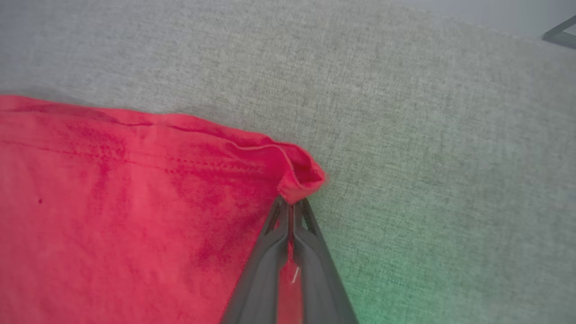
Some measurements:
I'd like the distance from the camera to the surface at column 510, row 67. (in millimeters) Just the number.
105
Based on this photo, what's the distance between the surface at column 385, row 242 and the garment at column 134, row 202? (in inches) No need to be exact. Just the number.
5
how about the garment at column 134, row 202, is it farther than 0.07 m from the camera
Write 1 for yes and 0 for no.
1
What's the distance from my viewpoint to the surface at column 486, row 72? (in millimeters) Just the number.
106
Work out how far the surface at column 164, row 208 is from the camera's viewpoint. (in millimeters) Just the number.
105
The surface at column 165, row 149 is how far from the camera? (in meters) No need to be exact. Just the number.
0.11
